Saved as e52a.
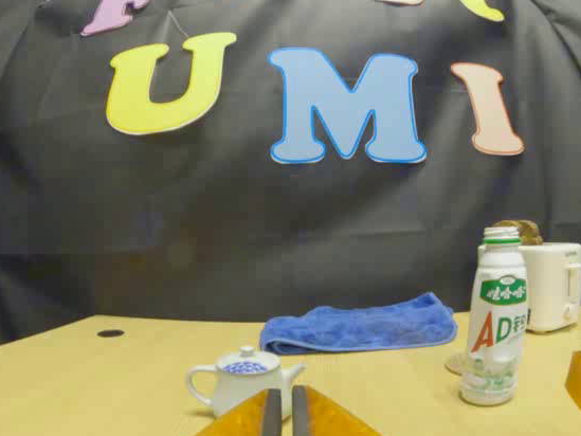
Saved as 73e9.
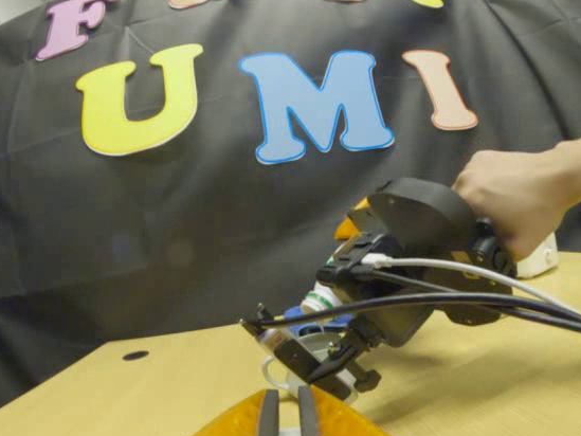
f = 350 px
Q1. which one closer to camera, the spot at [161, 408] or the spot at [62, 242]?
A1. the spot at [161, 408]

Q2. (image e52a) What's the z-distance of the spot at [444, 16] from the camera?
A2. ~76.6 cm

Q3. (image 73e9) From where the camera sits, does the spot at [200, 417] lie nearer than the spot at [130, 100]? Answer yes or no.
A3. yes

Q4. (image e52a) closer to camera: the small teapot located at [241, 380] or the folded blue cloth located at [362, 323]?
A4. the small teapot

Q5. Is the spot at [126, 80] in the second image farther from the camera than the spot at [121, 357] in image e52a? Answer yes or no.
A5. yes

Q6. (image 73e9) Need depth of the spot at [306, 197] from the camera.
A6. ~80.2 cm

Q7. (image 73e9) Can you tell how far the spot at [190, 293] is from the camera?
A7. ~75.5 cm

